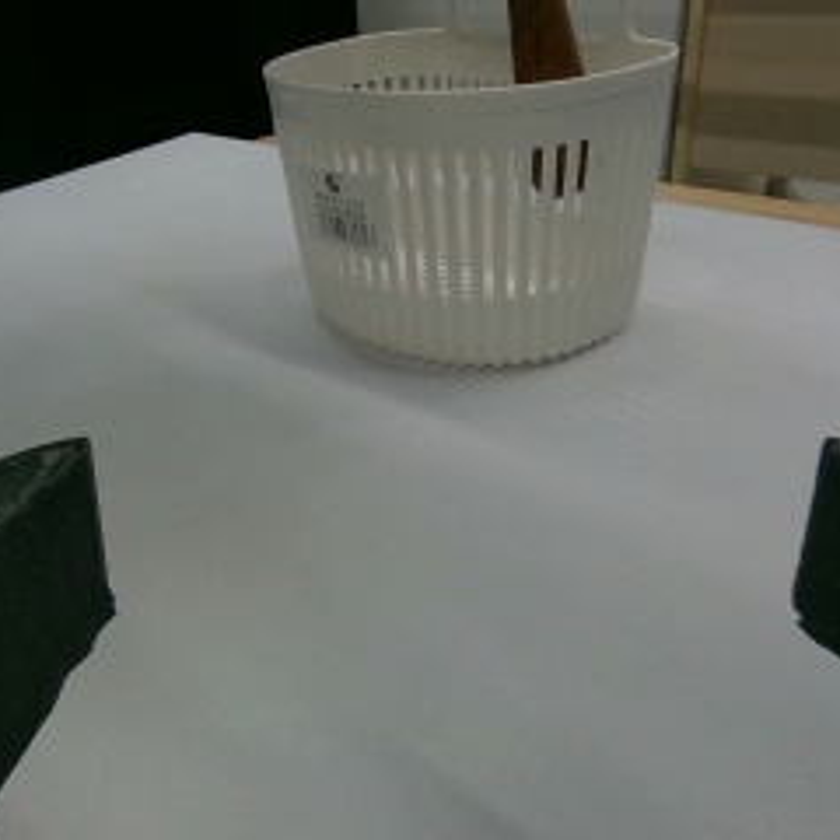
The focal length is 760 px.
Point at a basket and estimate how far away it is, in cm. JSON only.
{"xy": [474, 225], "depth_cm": 25.4}
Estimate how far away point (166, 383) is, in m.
0.304
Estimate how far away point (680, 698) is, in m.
0.165
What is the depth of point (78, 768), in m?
0.164
